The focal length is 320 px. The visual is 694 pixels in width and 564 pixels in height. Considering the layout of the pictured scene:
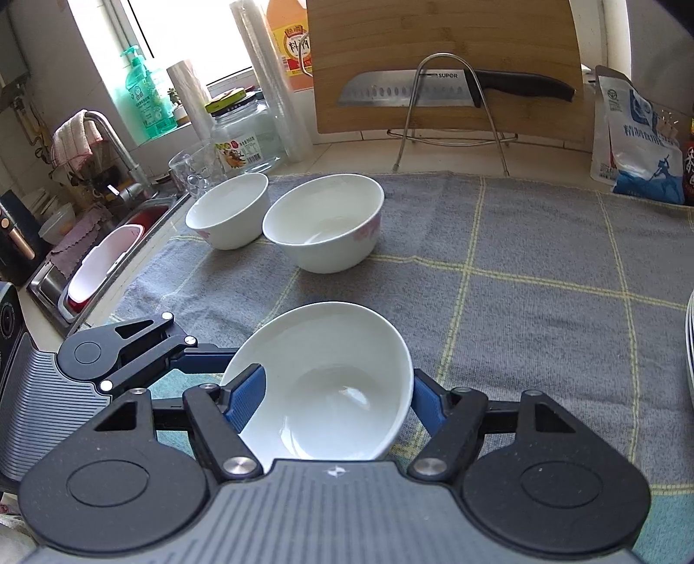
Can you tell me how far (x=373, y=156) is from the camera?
1.404 ft

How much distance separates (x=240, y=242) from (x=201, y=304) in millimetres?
82

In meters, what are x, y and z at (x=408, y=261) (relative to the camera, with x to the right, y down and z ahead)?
(0.062, -0.029, 0.272)

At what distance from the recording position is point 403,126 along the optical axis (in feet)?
1.151

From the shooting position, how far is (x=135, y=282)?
1.231ft

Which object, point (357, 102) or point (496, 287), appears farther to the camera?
point (357, 102)

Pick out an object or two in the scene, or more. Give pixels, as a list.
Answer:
- sink (52, 283)

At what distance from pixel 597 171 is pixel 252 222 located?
1.396 ft

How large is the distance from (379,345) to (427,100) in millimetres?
315

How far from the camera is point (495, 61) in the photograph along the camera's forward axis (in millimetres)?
257

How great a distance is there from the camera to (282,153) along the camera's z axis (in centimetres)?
49.9

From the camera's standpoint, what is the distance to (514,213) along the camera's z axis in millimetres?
277

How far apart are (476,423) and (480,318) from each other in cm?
16.1

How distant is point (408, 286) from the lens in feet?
0.830

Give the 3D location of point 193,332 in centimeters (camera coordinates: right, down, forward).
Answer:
(-13.7, 3.5, 28.8)

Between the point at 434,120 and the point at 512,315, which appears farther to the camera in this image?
the point at 434,120

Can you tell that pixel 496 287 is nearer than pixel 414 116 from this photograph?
Yes

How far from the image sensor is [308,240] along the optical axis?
1.032 ft
